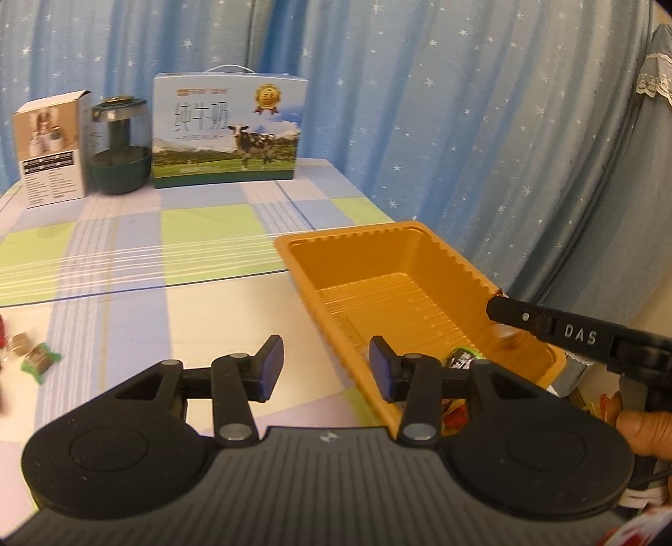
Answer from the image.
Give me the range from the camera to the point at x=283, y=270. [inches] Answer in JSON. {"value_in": 15.2}
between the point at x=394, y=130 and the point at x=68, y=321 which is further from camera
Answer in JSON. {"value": "point at x=394, y=130"}
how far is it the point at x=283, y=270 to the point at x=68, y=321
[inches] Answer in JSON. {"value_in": 10.5}
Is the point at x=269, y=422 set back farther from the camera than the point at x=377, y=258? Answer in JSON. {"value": false}
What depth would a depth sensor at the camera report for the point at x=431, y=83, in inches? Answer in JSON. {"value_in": 27.2}
